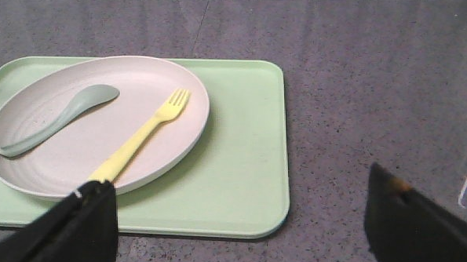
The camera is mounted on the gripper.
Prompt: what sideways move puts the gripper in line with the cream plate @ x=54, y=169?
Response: Probably 176 mm to the left.

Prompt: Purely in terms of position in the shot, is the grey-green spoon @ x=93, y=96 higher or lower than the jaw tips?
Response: The grey-green spoon @ x=93, y=96 is higher in the shot.

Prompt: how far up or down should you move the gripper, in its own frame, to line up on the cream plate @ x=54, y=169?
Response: The TCP, moving up or down in the gripper frame to center on the cream plate @ x=54, y=169, needs to go 126 mm down.

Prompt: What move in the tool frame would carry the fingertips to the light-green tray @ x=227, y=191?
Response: In the end effector's own frame, reaching the light-green tray @ x=227, y=191 takes a move of 8 mm to the left, 132 mm down and 204 mm forward.

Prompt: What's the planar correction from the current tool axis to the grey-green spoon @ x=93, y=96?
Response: The gripper should go 165 mm to the left and 83 mm down.

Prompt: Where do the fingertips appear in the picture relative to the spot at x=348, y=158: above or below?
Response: In the picture, the fingertips are below the spot at x=348, y=158.

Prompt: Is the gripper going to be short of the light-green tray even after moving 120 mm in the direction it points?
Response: Yep

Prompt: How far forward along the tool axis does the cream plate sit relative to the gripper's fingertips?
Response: 232 mm along the approach axis.

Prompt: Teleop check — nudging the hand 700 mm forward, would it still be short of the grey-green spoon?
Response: Nope

